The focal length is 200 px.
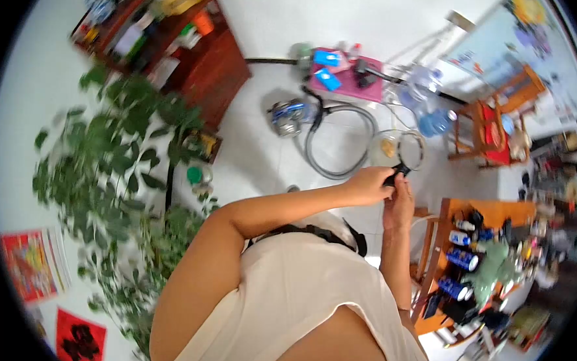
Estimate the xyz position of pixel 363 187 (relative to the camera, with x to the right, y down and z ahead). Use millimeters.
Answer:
(134, 14, 346)

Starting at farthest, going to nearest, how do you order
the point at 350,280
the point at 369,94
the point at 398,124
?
the point at 398,124 > the point at 369,94 > the point at 350,280

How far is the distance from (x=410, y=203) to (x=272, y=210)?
277mm

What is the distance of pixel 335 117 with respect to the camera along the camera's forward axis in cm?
131.2

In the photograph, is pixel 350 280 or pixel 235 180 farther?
pixel 235 180

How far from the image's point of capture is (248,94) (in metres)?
1.40

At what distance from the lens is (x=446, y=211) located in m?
0.69

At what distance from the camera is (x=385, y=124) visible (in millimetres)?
1355

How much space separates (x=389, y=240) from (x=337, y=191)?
158 mm

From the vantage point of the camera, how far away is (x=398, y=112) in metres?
1.38

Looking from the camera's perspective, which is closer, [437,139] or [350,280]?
[350,280]

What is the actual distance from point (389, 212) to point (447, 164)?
1434 millimetres

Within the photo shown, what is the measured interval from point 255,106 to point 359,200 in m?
1.28

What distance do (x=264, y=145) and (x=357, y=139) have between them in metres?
0.70

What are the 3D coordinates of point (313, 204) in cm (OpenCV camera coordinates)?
(4.2, 4.1, 34.1)

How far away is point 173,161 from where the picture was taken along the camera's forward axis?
147.7 cm

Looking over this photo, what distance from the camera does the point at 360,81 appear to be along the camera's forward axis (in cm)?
112.1

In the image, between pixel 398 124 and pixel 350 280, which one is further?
pixel 398 124

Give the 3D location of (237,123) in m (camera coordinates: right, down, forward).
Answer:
(-0.389, -0.427, 1.445)

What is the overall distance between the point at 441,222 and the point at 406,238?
0.59m

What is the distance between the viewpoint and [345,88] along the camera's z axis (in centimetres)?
116.5

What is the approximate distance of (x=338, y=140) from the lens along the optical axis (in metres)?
1.33

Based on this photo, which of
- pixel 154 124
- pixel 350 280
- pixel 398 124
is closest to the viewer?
pixel 350 280
